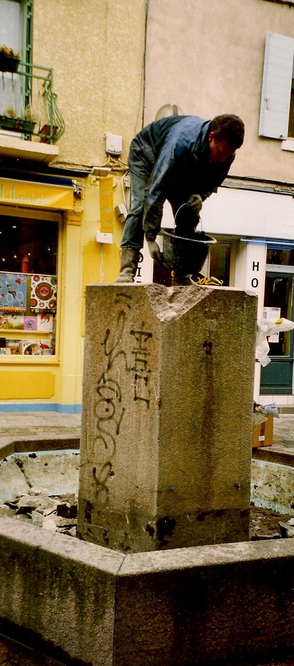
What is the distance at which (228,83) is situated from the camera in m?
9.79

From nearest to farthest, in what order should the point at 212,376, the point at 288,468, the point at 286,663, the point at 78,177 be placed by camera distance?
the point at 286,663 < the point at 212,376 < the point at 288,468 < the point at 78,177

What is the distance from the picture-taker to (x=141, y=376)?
2.74 meters

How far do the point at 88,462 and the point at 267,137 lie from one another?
28.1 feet

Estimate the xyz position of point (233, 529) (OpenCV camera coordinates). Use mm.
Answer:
(451, 1026, 2889)

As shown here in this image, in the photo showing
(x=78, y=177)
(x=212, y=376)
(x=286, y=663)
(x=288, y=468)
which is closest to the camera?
(x=286, y=663)

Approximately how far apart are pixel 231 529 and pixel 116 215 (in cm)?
712

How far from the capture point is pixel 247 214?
32.5ft

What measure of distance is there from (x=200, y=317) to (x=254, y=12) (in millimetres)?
9183

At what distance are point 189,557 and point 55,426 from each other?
5726 millimetres

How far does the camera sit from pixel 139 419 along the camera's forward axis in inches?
108

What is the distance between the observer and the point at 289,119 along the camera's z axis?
1048cm

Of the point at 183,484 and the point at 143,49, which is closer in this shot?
the point at 183,484

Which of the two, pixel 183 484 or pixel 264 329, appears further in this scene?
pixel 264 329

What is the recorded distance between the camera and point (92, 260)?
921 centimetres

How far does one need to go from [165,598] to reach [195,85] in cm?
910

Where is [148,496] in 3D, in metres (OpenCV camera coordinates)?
(0.01, 0.79, 2.69)

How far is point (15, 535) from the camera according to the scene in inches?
93.9

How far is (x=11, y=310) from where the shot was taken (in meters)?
9.20

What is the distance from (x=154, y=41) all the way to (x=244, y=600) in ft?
30.0

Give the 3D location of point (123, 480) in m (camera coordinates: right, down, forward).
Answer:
(-0.12, 0.76, 2.85)

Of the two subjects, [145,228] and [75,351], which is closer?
[145,228]

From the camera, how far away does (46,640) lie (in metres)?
2.30
